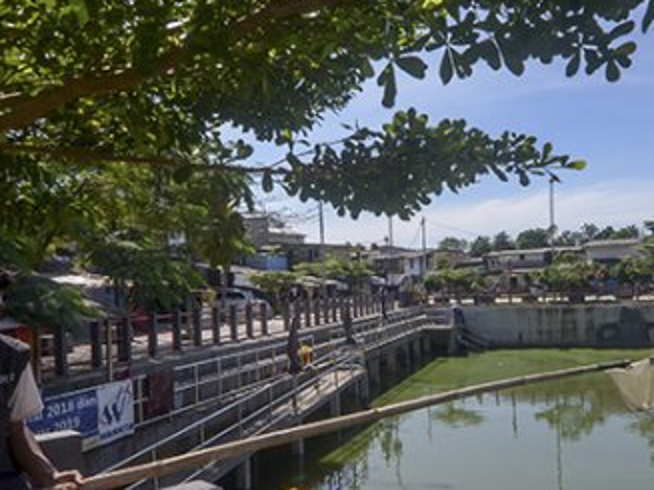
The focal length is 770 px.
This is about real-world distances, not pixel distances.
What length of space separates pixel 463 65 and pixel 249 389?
1066cm

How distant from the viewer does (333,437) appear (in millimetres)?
16729

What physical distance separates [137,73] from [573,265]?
1435 inches

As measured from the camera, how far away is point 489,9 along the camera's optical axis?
2.50 metres

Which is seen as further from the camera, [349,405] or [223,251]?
[349,405]

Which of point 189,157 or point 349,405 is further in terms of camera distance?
point 349,405

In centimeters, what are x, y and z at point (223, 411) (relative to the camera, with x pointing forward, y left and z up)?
(1080, 142, -232)

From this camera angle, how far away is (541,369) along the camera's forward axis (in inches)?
1001

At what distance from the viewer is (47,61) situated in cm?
267

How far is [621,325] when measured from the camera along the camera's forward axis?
31.4m

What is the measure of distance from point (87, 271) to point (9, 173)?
1167 cm

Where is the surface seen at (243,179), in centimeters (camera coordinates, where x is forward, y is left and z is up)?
(346, 36, 29)

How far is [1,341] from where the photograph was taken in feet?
7.47

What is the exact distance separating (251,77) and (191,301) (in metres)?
13.3

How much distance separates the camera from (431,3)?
2.97 m

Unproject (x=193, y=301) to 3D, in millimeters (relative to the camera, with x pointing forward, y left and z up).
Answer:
(16051, 2693, -1166)

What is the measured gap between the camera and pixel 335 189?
306cm

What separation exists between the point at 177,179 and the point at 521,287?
37214 mm

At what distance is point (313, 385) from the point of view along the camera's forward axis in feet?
52.0

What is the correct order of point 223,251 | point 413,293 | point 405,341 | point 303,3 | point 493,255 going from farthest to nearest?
point 493,255 > point 413,293 > point 405,341 > point 223,251 > point 303,3

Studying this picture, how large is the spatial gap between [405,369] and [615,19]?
26.0 meters

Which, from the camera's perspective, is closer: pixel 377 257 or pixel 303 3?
pixel 303 3

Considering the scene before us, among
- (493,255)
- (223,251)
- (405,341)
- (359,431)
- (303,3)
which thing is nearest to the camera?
(303,3)
